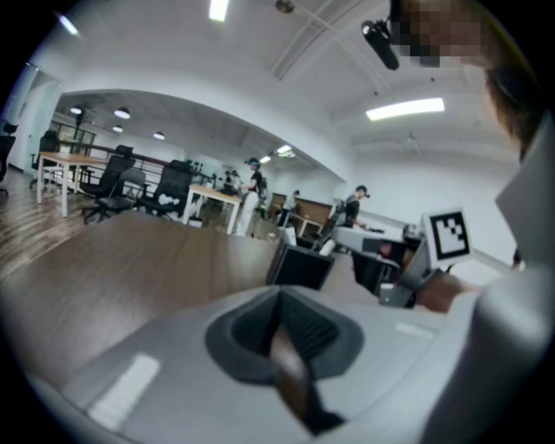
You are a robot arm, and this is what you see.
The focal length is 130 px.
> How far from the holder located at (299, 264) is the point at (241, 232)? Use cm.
roughly 220.8 centimetres
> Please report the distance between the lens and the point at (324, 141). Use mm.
Somewhere near 2630 millimetres.
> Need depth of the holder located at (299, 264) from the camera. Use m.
Depth: 0.203 metres.
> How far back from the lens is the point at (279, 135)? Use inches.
About 86.8 inches from the camera.
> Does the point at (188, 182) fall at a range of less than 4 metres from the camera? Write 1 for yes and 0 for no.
1
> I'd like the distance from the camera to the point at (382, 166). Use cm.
Somewhere near 256.2 centimetres.
